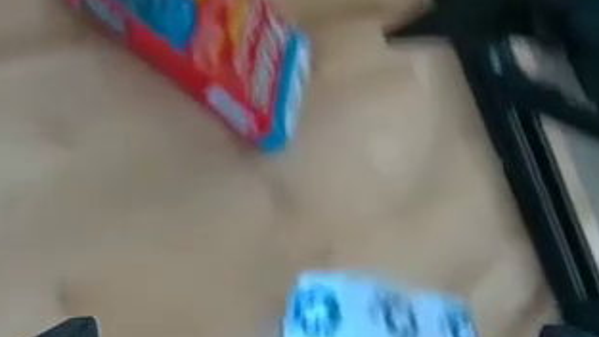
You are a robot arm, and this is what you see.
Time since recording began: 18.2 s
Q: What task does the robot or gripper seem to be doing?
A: Possibly picking up packaged items
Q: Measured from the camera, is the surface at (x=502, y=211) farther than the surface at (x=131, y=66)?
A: yes
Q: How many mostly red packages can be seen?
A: There is one mostly red package.
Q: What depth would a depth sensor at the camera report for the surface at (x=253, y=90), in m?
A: 0.335 meters
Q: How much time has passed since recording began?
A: 18.2 seconds
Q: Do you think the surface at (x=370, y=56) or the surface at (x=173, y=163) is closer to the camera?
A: the surface at (x=173, y=163)
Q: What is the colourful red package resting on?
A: It is resting on a tan, wrinkled-looking surface.
